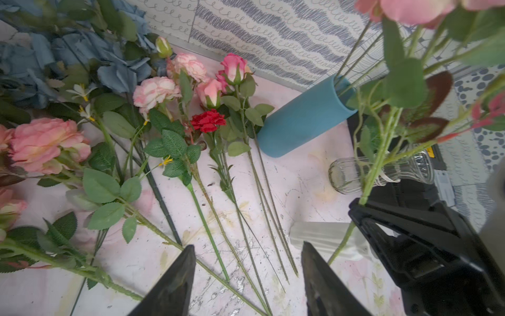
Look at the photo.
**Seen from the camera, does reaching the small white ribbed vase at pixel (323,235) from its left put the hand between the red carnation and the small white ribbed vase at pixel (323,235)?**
yes

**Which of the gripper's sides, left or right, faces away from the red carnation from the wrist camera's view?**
right

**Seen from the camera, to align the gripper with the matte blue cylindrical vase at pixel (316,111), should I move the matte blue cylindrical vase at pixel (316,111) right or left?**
left

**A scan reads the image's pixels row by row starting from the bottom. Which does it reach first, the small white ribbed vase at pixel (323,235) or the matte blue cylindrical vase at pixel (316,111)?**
the small white ribbed vase

